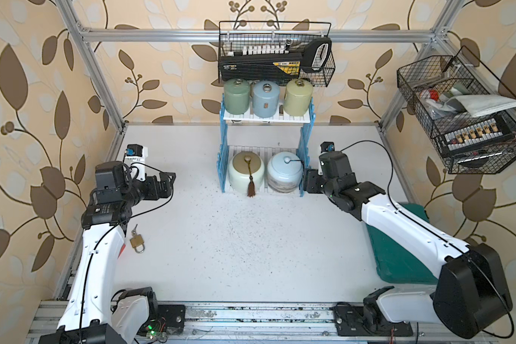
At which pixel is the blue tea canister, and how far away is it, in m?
(265, 97), 0.810 m
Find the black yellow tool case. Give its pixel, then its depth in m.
(293, 65), 0.835 m
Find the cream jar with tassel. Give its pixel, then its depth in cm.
(246, 168), 92.8 cm
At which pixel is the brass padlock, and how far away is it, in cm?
(137, 241), 89.3 cm
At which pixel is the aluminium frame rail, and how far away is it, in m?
(80, 37), 0.932 m
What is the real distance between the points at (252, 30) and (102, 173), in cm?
66.4
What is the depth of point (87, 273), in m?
0.453
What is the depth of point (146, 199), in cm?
71.5
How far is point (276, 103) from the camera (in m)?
0.843
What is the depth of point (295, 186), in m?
0.941
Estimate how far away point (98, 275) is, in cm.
44.9
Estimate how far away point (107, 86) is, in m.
1.117
